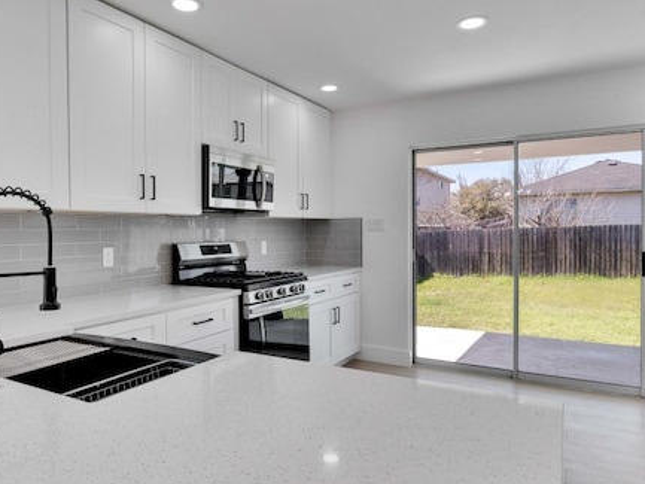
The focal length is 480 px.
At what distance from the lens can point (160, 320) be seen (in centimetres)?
234

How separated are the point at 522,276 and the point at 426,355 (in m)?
1.12

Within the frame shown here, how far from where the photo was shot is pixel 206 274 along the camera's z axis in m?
3.45

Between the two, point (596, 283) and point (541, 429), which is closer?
point (541, 429)

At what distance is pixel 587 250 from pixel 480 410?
3.32 meters

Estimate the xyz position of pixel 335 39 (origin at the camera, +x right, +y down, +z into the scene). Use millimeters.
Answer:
(78, -1231, 2911)

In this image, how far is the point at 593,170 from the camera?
3.80 m

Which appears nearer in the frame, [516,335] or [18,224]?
[18,224]

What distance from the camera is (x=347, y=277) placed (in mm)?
4417

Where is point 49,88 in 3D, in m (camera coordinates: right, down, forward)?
(-1.22, -0.69, 2.10)

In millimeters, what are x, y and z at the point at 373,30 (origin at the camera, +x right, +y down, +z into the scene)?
(290, -1229, 2792)

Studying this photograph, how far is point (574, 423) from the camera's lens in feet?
10.5

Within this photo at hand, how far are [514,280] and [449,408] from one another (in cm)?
335

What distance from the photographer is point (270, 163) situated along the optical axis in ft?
12.1

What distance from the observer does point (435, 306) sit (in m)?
4.48

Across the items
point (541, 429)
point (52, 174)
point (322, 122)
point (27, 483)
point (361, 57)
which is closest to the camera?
point (27, 483)

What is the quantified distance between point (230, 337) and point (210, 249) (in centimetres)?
88

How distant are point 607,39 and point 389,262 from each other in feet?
7.82

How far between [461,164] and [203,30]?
2.50 m

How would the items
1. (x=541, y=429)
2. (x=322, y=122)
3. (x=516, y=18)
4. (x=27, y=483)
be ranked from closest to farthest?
(x=27, y=483)
(x=541, y=429)
(x=516, y=18)
(x=322, y=122)

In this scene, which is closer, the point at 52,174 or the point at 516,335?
the point at 52,174

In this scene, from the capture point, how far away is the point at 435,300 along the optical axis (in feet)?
14.7

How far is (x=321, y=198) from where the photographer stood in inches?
179
